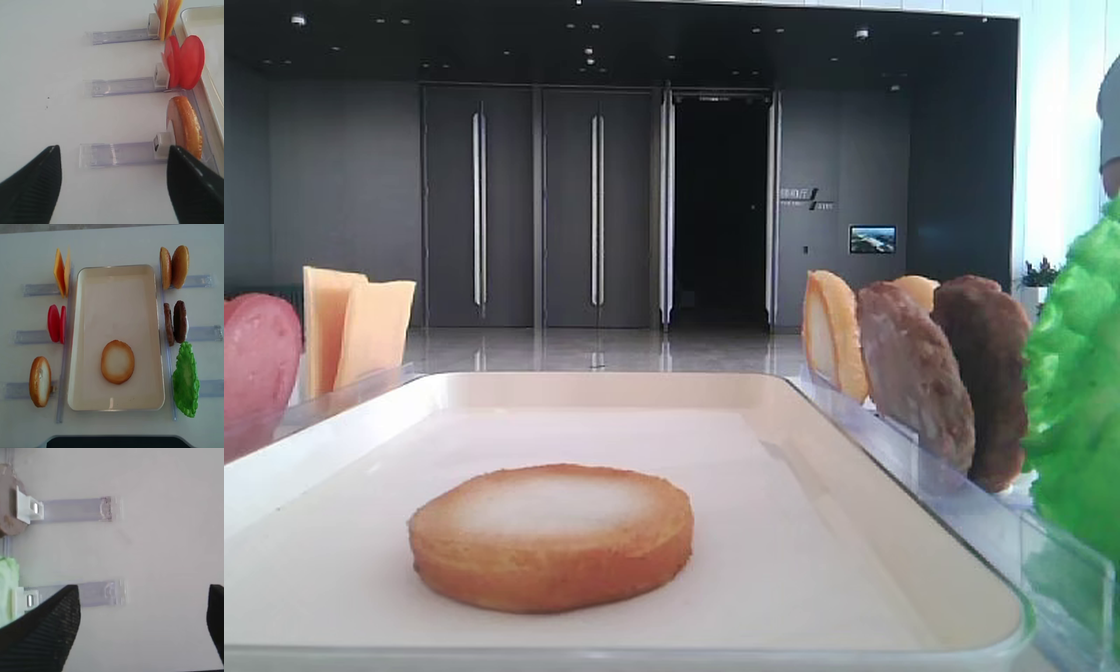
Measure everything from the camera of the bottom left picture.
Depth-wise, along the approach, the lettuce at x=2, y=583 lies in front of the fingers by 12.6 centimetres.
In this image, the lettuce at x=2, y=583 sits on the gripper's left.
